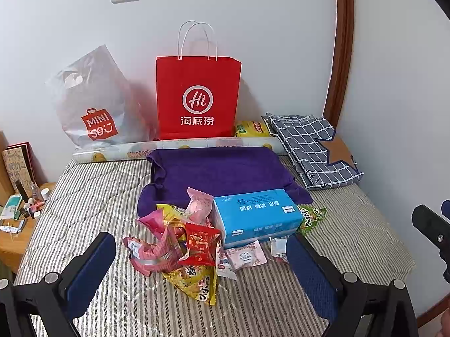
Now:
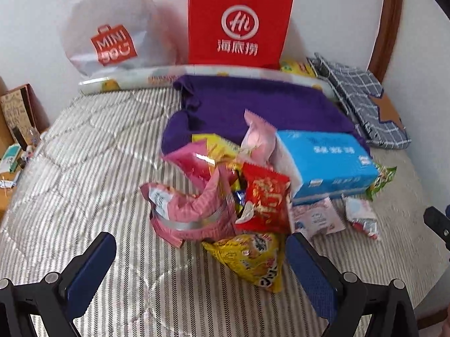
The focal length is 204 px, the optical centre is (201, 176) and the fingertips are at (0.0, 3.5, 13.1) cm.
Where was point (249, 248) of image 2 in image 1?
[182, 273]
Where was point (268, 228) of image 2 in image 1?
[200, 263]
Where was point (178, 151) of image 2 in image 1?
[147, 216]
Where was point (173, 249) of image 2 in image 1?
[145, 277]
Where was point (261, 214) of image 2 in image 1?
[194, 254]
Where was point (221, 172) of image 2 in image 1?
[169, 230]
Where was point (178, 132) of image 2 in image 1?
[148, 201]
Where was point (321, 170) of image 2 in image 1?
[243, 222]
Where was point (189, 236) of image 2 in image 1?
[152, 268]
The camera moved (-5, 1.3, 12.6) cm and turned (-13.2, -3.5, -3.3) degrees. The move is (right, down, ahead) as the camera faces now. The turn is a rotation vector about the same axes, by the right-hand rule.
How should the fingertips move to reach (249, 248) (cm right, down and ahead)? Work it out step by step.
In image 1: (182, 273)
Lens distortion: too large to triangulate
Depth ≈ 14.2 cm
Right of the camera ≈ 3.6 cm
Down from the camera ≈ 5.4 cm
Offset = (right, down, depth) - fingertips = (3.6, 5.4, 14.2) - (0.0, 3.5, 13.1) = (3.6, 1.9, 1.1) cm
Between the fingers? no
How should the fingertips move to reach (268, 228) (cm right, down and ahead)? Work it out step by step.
In image 1: (200, 263)
Lens distortion: too large to triangulate
Depth ≈ 17.5 cm
Right of the camera ≈ 6.1 cm
Down from the camera ≈ 4.8 cm
Offset = (right, down, depth) - fingertips = (6.1, 4.8, 17.5) - (0.0, 3.5, 13.1) = (6.1, 1.3, 4.4) cm
Between the fingers? no
